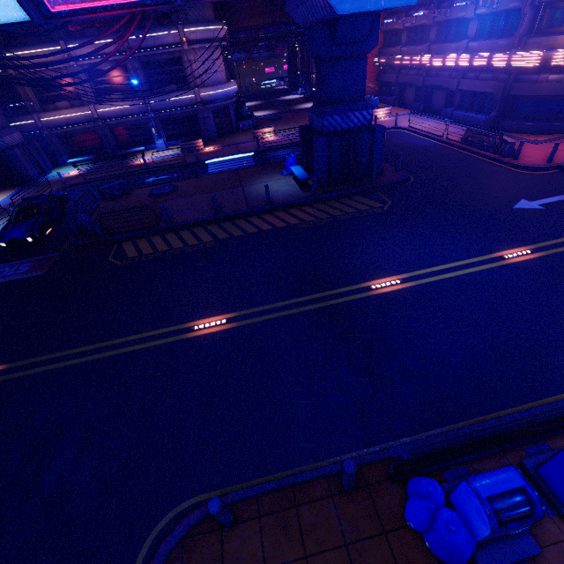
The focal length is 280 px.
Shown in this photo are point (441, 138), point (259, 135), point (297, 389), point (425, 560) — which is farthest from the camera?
point (259, 135)

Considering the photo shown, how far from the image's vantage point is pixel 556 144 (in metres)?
15.2

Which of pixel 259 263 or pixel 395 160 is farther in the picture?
pixel 395 160

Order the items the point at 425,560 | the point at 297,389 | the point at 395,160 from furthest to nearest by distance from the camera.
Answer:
the point at 395,160 > the point at 297,389 > the point at 425,560

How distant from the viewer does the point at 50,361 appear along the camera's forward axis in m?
8.98

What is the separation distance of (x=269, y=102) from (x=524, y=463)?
5534 centimetres

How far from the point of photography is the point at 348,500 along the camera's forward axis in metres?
5.25

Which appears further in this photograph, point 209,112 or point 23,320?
point 209,112

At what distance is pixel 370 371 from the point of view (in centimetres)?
743

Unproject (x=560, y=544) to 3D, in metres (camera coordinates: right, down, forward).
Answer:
(4.44, 4.19, 4.50)

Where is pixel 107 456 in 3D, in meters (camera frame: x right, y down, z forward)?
(-4.05, 4.05, 6.53)

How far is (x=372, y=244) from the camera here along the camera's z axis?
12.0m

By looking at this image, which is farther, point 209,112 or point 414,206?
point 209,112

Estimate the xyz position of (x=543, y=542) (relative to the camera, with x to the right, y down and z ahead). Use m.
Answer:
(4.21, 4.20, 4.54)

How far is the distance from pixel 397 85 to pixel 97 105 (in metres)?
31.9

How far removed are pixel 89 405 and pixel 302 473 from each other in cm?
596

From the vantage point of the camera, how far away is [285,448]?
6.24 meters

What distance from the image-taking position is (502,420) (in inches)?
235

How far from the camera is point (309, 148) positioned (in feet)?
56.3

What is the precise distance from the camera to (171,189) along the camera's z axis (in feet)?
63.9

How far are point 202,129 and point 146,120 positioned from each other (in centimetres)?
542

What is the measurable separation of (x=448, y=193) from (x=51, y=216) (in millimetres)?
22297

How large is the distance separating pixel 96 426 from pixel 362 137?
56.9 feet
